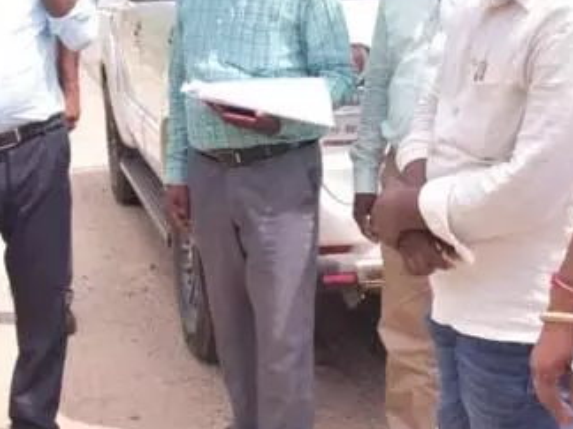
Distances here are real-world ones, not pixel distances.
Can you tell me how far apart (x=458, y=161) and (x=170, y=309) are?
3500mm

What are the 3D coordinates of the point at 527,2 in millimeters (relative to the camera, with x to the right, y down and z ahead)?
(496, -436, 2577)

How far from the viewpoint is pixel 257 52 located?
382cm

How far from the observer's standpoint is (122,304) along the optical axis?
20.1 feet

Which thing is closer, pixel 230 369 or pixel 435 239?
pixel 435 239

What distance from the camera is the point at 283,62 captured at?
384 centimetres

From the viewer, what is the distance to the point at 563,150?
2.52m

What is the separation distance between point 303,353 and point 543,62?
1587 millimetres

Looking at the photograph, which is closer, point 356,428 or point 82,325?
point 356,428

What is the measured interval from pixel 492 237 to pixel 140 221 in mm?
5391

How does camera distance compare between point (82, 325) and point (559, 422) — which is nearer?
point (559, 422)

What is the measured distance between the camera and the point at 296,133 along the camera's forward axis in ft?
12.4

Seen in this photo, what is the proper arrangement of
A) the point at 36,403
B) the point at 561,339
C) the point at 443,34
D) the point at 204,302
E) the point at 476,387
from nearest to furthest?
the point at 561,339
the point at 476,387
the point at 443,34
the point at 36,403
the point at 204,302

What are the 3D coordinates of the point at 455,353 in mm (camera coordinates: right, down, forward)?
(377, 311, 2817)

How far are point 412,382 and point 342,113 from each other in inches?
37.5

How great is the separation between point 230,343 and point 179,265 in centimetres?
155

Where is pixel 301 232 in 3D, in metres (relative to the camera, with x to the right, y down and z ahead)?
(0.05, 0.05, 3.81)

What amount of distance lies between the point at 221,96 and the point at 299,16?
18.3 inches

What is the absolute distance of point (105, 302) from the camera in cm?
616

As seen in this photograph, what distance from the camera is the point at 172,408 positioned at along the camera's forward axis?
4838mm

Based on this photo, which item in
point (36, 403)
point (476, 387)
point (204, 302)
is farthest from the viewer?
point (204, 302)

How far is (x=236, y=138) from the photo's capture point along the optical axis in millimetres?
3774

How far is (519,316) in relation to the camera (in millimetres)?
2620
